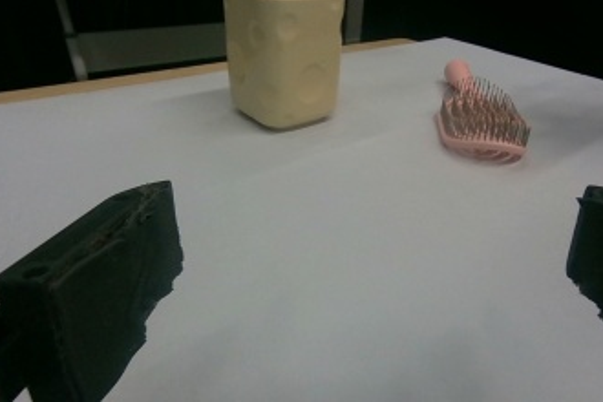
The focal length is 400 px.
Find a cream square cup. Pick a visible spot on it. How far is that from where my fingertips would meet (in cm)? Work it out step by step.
Where the fingertips would meet: pixel (369, 209), depth ~ 11.4 cm
Cream square cup: pixel (284, 15), depth ~ 29.6 cm
Ahead = object depth - fingertip depth = 29.6 - 11.4 = 18.2 cm
Right of the fingertips ~ -4.9 cm
Down from the fingertips ~ -13.3 cm
Total distance = sqrt(ahead**2 + right**2 + down**2) = sqrt(18.2**2 + (-4.9)**2 + (-13.3)**2) = 23.1 cm
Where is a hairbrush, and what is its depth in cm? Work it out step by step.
Location: (483, 125)
Opposite edges: (443, 104), (522, 120)
Apparent size = sqrt((522 - 443)**2 + (120 - 104)**2) = 81 px
Real size ~ 7.3 cm
Distance from the camera = focal length * real size / apparent size = 400 * 7.3 / 81 = 36.0 cm
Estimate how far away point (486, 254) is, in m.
0.23
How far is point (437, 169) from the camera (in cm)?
31.6
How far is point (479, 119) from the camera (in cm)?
35.5
